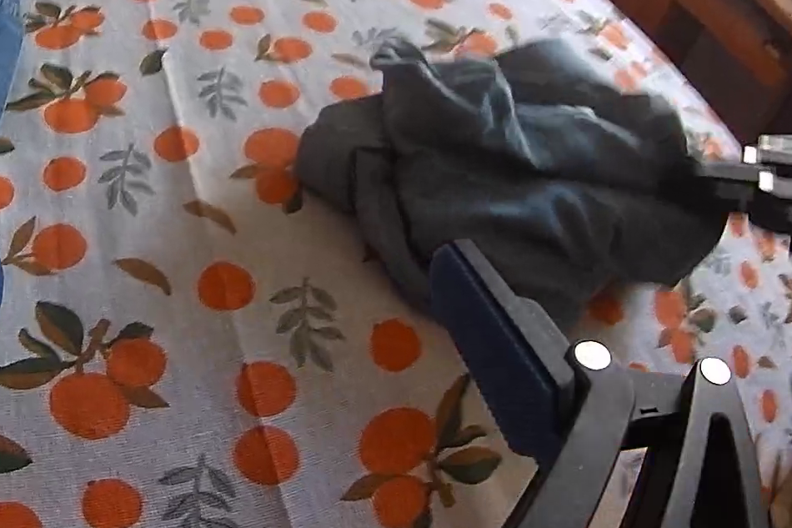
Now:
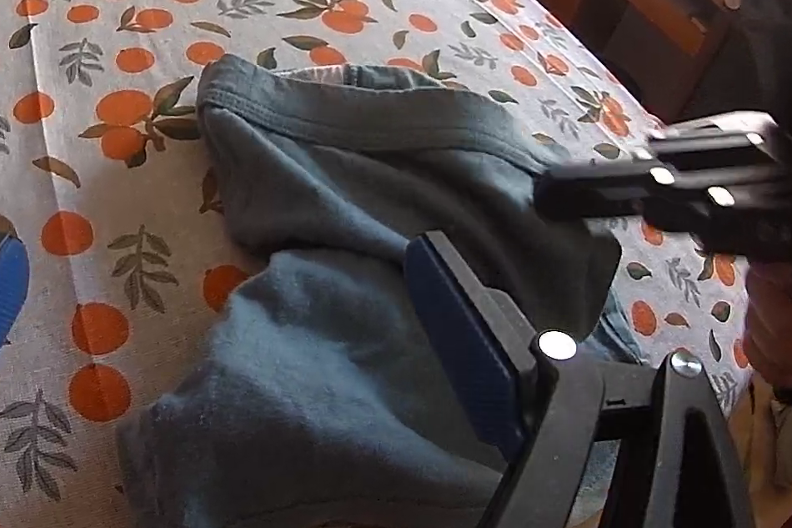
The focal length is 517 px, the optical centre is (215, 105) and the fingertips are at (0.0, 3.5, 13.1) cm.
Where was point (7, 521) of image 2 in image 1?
out of view
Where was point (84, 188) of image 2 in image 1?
[240, 236]
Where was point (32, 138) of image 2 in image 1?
[178, 178]
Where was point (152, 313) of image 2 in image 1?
[319, 371]
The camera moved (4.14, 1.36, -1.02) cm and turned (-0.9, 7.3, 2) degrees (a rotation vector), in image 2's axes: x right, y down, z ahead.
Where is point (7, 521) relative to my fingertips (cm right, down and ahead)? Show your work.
Match in image 1: out of view, so can't triangulate
Estimated depth ≈ 11.2 cm
Right of the camera ≈ -6.5 cm
Down from the camera ≈ 13.0 cm
From the fingertips = (right, down, depth) - fingertips = (-6.5, 13.0, 11.2) - (0.0, 3.5, 13.1) = (-6.5, 9.5, -1.9) cm
Would the fingertips close on that exact spot? no
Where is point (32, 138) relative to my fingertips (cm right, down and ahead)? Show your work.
Match in image 1: (178, 178)
Lens distortion: too large to triangulate
Estimated depth ≈ 22.7 cm
Right of the camera ≈ -8.4 cm
Down from the camera ≈ 1.5 cm
From the fingertips = (right, down, depth) - fingertips = (-8.4, 1.5, 22.7) - (0.0, 3.5, 13.1) = (-8.4, -2.0, 9.6) cm
Would the fingertips close on that exact spot? no
